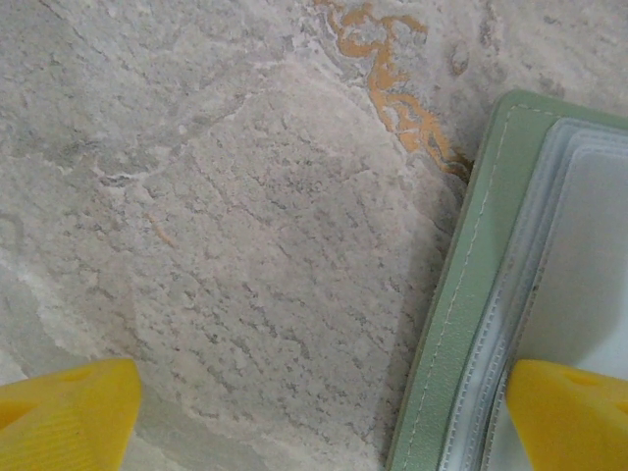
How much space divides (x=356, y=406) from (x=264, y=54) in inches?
3.58

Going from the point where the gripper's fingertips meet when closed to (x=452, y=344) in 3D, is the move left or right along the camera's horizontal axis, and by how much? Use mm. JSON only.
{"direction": "right", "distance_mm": 30}

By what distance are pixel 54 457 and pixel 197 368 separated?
0.119 feet

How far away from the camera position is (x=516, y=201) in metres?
0.085

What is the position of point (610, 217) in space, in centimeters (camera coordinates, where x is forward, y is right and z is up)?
(8.7, 6.7, 0.4)

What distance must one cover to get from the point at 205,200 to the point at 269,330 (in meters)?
0.036

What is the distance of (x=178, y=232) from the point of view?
0.314 ft

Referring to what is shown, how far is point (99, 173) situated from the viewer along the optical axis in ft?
0.310

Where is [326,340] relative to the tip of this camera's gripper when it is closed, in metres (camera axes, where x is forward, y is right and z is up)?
(0.005, 0.001, 0.009)

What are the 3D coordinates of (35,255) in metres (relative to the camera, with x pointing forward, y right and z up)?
(0.097, -0.072, -0.005)

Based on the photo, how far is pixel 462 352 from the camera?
0.091 meters

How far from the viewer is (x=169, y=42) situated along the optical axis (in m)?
0.092

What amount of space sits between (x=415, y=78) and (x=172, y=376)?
0.316 ft

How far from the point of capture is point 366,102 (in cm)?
9.2

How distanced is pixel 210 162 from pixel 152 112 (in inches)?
0.73

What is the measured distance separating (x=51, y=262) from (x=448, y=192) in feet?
0.332

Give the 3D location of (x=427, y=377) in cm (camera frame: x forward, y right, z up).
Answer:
(9.2, 2.6, -3.4)

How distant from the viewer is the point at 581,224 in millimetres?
86

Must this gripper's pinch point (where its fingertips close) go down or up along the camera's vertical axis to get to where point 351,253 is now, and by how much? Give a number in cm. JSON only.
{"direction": "up", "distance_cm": 3.1}

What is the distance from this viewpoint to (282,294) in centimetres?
9.7

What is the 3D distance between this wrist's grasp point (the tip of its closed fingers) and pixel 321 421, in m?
0.015

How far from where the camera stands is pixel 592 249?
3.45 inches
